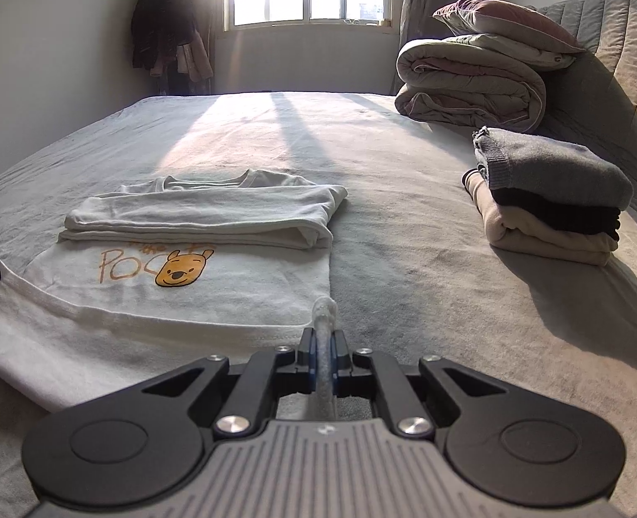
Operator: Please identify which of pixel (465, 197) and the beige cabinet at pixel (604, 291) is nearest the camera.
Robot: not in view
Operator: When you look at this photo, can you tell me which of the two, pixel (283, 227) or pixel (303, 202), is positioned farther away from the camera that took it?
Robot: pixel (303, 202)
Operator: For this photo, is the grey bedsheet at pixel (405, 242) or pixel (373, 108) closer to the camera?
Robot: the grey bedsheet at pixel (405, 242)
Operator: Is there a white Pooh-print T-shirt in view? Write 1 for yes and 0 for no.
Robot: 1
